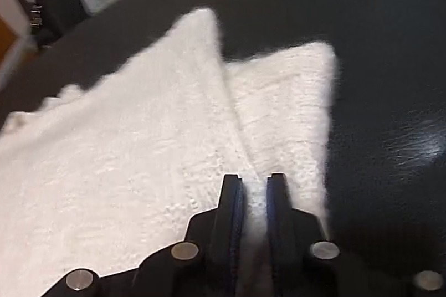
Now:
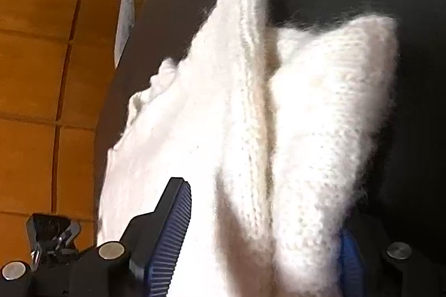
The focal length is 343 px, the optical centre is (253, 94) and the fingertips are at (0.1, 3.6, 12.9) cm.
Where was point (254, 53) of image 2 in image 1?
[220, 60]
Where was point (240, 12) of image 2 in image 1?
[203, 33]
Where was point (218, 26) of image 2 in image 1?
[178, 41]
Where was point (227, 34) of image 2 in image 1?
[191, 45]
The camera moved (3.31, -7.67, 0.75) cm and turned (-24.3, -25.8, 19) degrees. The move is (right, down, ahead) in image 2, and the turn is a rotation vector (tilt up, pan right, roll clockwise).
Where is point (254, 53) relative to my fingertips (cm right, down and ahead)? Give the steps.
Match in image 1: (220, 60)
Lens distortion: small
With the camera's turn undone = (220, 60) rotated by (24.3, 25.8, -19) degrees = (346, -123)
Disparity in y = -123 - 53 = -176 px
Pixels from centre = -123 - 94 = -217 px
Depth = (focal length * move down - pixels from centre * move ahead) / disparity = (343 * (-7.67) - (-217) * 0.75) / (-176) = (-2630.81 - (-162.75)) / (-176) = -2468.06 / (-176) = 14.0 cm
Right of the camera = (x - centre x) * depth / focal length = (254 - 253) * 14.0 / 343 = 0.0 cm
Down from the camera = (y - centre y) * depth / focal length = (53 - 94) * 14.0 / 343 = -1.7 cm
From the fingertips = (right, down, depth) - fingertips = (0.0, -1.7, 14.0) - (0.1, 3.6, 12.9) = (-0.1, -5.3, 1.1) cm
Between the fingers? no
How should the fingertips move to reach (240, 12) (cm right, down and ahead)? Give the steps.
Match in image 1: (203, 33)
Lens distortion: small
With the camera's turn undone = (203, 33) rotated by (24.3, 25.8, -19) degrees = (316, -147)
Disparity in y = -147 - 12 = -159 px
Pixels from centre = -147 - 94 = -241 px
Depth = (focal length * move down - pixels from centre * move ahead) / disparity = (343 * (-7.67) - (-241) * 0.75) / (-159) = (-2630.81 - (-180.75)) / (-159) = -2450.06 / (-159) = 15.4 cm
Right of the camera = (x - centre x) * depth / focal length = (240 - 253) * 15.4 / 343 = -0.6 cm
Down from the camera = (y - centre y) * depth / focal length = (12 - 94) * 15.4 / 343 = -3.7 cm
From the fingertips = (right, down, depth) - fingertips = (-0.6, -3.7, 15.4) - (0.1, 3.6, 12.9) = (-0.7, -7.3, 2.5) cm
Between the fingers? no
